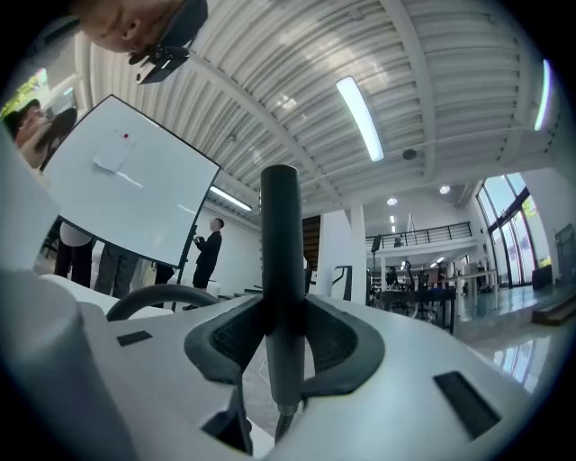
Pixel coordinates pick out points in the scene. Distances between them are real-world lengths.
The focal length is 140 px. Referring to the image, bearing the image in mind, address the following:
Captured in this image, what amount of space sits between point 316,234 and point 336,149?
274.0 cm

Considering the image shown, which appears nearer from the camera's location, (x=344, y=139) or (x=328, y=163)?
(x=344, y=139)

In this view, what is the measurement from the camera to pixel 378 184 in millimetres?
2467

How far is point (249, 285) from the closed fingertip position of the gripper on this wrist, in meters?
5.005

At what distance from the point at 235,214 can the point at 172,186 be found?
3815 mm

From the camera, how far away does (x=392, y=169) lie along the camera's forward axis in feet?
6.694

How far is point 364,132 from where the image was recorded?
51.54 inches

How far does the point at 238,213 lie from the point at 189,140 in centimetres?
292.4

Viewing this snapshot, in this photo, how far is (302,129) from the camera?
176.6 cm

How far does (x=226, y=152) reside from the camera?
2343 millimetres

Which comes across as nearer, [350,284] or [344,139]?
[344,139]

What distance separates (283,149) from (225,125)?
41.84 inches

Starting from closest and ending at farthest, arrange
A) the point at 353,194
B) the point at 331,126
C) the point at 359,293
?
the point at 331,126, the point at 359,293, the point at 353,194

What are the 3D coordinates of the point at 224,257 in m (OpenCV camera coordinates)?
(-1.971, 0.971, 4.205)

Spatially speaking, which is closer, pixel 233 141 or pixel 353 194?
pixel 233 141

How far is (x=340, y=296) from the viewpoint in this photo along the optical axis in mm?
2566

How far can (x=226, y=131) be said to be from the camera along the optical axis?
6.275ft

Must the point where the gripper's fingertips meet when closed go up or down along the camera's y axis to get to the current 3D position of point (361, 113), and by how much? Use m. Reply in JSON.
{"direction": "up", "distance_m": 1.317}

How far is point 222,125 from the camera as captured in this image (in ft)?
5.914

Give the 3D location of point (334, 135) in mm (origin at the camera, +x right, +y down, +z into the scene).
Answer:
(757, -1412, 1757)

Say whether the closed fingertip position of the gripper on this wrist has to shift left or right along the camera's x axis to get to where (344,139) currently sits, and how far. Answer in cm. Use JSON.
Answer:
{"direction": "right", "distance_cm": 92.8}

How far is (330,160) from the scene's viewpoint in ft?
7.282

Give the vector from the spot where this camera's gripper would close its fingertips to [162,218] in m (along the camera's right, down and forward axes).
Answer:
(-0.804, -0.121, 0.617)

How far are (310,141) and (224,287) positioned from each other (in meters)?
4.547

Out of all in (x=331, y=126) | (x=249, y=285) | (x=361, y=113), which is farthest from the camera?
(x=249, y=285)

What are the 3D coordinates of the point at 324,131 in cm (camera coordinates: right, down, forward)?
(59.8, -144.6, 173.7)

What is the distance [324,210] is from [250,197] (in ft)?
6.324
